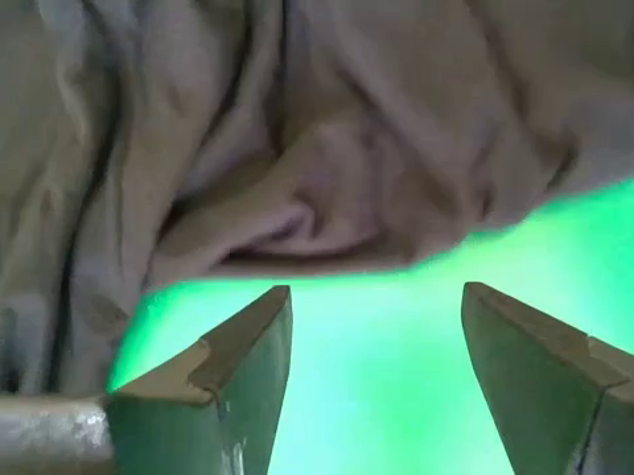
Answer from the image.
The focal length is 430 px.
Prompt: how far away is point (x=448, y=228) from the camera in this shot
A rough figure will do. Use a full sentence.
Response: The photo places point (x=448, y=228) at a depth of 194 mm.

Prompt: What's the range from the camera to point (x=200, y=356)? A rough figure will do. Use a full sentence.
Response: From the lens, point (x=200, y=356) is about 68 mm away.

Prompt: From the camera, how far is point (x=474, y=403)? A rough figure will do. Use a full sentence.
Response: Point (x=474, y=403) lies at roughly 186 mm from the camera.

